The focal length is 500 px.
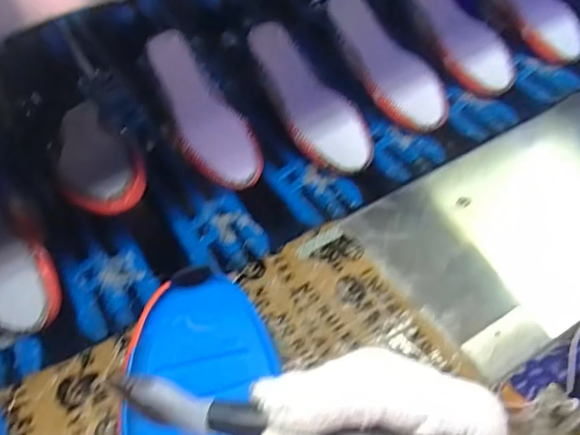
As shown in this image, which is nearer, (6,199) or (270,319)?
(270,319)

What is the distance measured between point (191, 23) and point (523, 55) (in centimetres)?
54.7

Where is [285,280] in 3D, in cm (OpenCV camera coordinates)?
(-0.4, 6.8, 54.2)

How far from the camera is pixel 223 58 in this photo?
83.5cm

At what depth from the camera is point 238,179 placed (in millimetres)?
661

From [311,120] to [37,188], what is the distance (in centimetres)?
37.1

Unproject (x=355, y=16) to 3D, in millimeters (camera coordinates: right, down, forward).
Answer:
(99, -301, 755)

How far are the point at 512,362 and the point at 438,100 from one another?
39.2cm

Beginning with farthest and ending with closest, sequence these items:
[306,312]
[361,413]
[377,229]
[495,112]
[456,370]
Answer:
1. [495,112]
2. [377,229]
3. [306,312]
4. [456,370]
5. [361,413]

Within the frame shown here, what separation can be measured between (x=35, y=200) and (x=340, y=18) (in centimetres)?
49.8

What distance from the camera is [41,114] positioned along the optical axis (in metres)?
0.81

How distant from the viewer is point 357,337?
49.9cm

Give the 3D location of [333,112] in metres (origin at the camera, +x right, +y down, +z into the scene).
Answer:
(0.060, -0.142, 0.685)

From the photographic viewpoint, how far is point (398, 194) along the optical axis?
613 mm

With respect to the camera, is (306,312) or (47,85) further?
(47,85)

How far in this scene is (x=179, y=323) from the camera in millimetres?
325

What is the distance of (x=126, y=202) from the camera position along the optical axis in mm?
527

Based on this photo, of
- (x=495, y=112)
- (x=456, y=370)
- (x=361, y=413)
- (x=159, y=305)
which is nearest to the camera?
(x=361, y=413)

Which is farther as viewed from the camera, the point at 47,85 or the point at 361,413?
the point at 47,85

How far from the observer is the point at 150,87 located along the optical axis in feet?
2.54

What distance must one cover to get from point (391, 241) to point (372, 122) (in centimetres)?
22.3

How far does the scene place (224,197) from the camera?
658mm

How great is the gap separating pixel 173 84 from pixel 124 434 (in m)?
0.49
